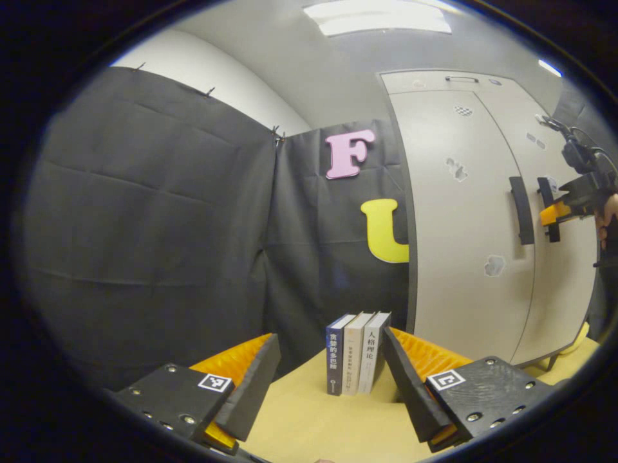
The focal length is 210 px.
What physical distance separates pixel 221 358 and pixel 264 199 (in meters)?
1.104

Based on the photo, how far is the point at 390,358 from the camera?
0.109m

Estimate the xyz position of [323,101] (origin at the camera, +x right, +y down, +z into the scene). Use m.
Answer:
(0.148, -1.956, 2.229)

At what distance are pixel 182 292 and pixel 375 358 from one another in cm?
73.6

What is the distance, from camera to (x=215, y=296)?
80.2 cm

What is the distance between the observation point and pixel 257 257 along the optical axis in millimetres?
1038

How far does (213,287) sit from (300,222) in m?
0.565

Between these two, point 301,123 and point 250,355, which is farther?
point 301,123

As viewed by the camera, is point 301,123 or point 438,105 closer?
point 438,105

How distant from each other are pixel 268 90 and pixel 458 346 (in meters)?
2.828

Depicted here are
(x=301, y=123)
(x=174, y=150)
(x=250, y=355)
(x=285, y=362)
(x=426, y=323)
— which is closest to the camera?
(x=250, y=355)

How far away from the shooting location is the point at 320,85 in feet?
6.298

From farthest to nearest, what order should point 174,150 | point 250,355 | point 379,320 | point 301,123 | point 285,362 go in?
point 301,123 > point 285,362 > point 174,150 > point 379,320 > point 250,355

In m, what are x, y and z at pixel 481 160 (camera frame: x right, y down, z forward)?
(0.357, -0.174, 0.296)

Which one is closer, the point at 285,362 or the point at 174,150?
the point at 174,150

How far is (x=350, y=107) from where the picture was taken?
2.260 m

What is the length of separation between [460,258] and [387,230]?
0.571 meters

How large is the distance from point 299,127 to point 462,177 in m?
2.631

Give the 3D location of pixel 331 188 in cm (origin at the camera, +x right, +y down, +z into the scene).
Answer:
(11.3, -25.6, 104.1)

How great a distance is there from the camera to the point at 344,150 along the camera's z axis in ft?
3.509

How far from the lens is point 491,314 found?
24.7 cm

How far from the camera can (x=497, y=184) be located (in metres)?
0.272

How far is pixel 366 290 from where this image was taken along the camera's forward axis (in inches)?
34.40
